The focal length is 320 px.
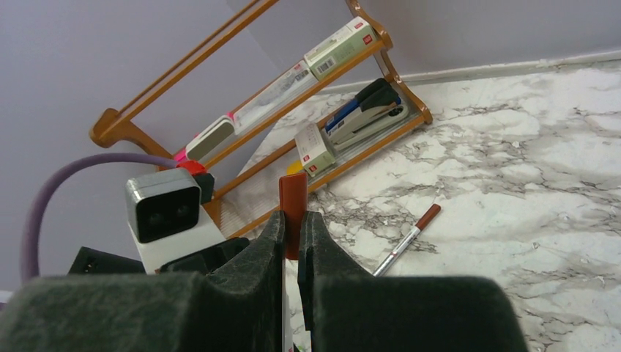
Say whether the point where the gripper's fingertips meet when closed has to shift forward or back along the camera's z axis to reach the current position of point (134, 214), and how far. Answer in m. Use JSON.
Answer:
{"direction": "forward", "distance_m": 0.044}

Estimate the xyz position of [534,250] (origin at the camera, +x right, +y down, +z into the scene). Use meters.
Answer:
(0.237, 0.077, 0.336)

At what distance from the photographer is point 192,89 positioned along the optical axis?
0.748 meters

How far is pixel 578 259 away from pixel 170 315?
0.397 m

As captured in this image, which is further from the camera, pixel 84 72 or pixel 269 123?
pixel 84 72

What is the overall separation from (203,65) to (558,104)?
705 mm

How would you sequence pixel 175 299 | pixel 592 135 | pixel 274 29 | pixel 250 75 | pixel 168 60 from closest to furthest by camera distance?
pixel 175 299, pixel 592 135, pixel 168 60, pixel 274 29, pixel 250 75

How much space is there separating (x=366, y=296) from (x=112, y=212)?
0.767 metres

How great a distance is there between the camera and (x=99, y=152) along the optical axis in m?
0.636

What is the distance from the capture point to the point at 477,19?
1.637ft

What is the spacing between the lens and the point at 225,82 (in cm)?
80.4

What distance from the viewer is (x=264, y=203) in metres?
0.660

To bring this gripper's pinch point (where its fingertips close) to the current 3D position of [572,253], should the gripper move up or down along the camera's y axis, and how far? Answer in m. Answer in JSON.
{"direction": "down", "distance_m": 0.057}

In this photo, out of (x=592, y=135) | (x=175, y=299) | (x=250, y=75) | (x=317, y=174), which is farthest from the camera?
(x=250, y=75)

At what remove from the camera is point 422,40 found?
58.4 cm

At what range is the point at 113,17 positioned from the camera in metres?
0.623

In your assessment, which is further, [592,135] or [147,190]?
[592,135]

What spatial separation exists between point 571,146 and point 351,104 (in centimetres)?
33.8

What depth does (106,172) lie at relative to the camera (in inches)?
25.52

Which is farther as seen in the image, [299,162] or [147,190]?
[299,162]

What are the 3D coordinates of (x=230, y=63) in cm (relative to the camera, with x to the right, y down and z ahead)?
(-21.0, -29.2, 80.6)

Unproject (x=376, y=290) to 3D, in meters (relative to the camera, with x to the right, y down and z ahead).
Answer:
(0.007, 0.012, 0.033)

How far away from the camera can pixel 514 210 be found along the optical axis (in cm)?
37.4

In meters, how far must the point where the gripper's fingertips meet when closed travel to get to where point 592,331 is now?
0.302

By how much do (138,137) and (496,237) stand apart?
60.6cm

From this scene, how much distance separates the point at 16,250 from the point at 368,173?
2.133 ft

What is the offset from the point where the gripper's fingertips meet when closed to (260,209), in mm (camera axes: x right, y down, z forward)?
(-102, 46, 507)
